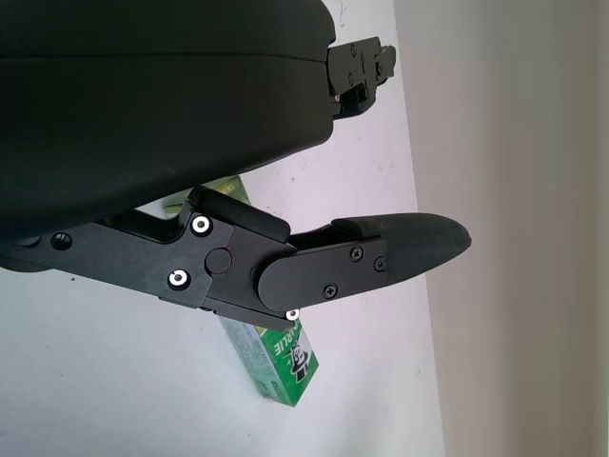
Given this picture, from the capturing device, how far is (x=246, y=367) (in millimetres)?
127

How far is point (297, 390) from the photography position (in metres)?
0.124
